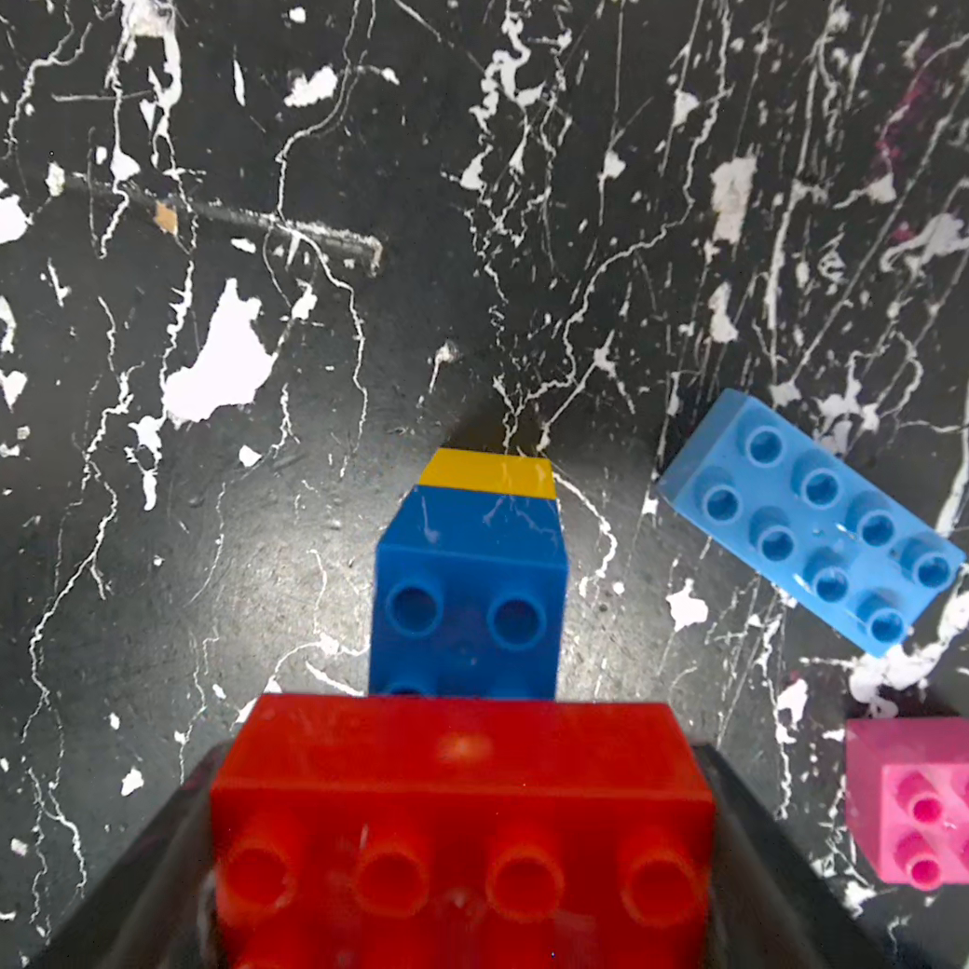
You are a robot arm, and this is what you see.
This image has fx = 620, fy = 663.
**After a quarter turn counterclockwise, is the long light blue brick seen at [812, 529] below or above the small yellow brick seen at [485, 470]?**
above

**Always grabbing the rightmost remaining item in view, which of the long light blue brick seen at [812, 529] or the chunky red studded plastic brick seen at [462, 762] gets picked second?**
the chunky red studded plastic brick

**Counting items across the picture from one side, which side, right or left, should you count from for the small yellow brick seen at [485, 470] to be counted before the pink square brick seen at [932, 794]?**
left

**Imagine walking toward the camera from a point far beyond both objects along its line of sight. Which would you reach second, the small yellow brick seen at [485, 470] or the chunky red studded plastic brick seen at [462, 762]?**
the chunky red studded plastic brick

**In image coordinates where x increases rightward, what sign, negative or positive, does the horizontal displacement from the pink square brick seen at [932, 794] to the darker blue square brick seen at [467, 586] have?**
negative

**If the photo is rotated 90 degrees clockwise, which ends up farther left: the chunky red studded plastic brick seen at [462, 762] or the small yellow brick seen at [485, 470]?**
the chunky red studded plastic brick

